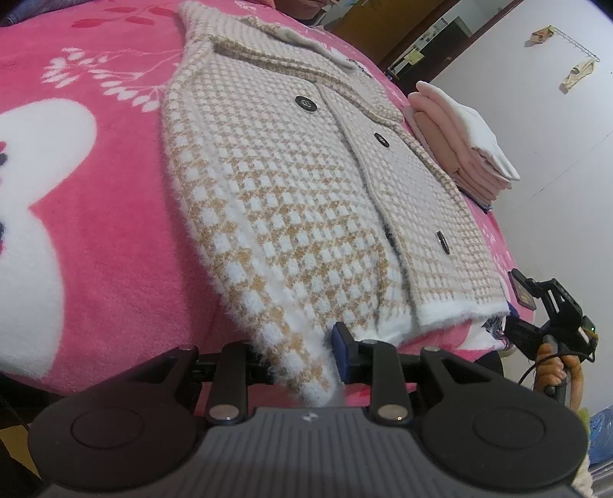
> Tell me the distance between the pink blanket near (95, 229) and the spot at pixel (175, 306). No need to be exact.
6 cm
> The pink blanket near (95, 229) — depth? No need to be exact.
11 cm
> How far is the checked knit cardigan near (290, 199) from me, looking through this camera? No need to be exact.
18 cm
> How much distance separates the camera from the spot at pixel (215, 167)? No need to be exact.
15 cm
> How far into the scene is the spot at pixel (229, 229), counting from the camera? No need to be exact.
13 cm
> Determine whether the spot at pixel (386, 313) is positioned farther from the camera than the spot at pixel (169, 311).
Yes
